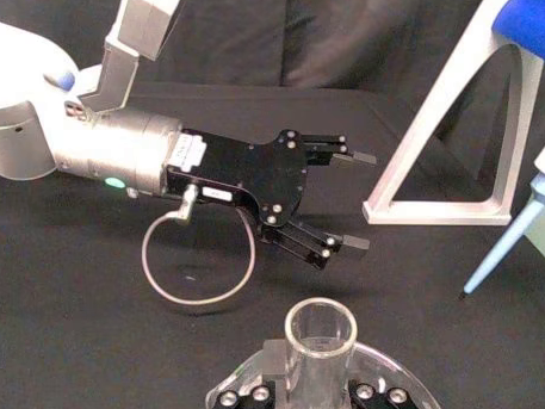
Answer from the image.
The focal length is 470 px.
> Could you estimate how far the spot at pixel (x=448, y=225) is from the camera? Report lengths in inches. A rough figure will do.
20 inches
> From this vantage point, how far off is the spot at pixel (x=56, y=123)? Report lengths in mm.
312 millimetres
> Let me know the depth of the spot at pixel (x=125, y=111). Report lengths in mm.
324 millimetres
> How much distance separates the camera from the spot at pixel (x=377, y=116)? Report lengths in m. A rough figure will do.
0.71 metres
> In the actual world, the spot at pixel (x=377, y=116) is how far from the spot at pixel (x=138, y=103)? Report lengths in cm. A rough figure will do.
35 centimetres
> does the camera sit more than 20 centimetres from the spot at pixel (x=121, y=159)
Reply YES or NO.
YES
